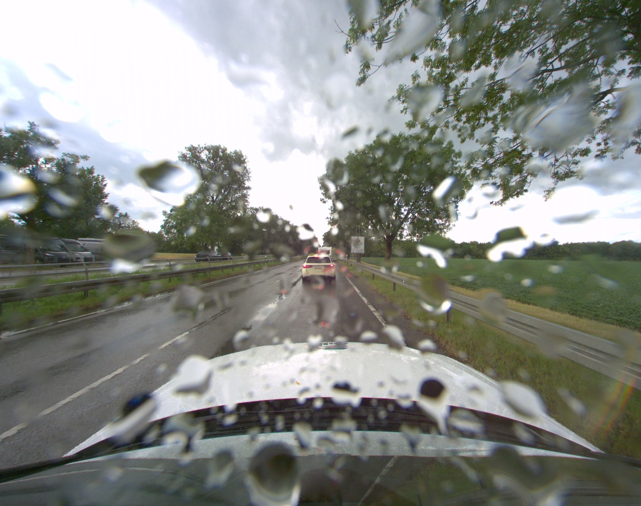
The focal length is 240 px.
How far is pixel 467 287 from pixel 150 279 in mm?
21094

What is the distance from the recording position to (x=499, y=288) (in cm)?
1723

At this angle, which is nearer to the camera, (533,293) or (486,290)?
(533,293)

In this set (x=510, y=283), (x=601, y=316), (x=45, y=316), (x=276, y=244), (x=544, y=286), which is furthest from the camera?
(x=276, y=244)

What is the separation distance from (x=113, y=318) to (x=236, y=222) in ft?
187

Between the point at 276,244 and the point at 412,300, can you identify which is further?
the point at 276,244

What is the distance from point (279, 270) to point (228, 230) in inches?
1648

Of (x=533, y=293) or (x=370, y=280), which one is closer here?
(x=370, y=280)

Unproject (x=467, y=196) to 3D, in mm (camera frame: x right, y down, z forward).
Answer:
(10333, -3964, 17451)

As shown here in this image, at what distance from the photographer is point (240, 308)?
6.83 m

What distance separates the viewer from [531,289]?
15.9 meters

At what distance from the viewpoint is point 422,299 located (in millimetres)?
7241

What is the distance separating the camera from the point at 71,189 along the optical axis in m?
18.4

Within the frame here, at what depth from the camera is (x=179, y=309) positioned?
6799 millimetres

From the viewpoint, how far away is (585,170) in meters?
7.09

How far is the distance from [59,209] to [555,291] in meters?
35.8

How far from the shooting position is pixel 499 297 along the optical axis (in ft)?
48.1

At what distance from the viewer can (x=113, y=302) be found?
25.2 feet

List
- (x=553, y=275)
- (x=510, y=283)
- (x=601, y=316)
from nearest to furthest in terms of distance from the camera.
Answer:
1. (x=601, y=316)
2. (x=510, y=283)
3. (x=553, y=275)

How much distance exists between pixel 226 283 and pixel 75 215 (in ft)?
54.8

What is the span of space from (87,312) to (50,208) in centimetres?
1946

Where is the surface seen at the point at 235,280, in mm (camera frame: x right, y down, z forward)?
(-5137, 1659, 13828)

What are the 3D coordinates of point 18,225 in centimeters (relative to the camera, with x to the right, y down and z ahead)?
(-3506, -291, 2741)
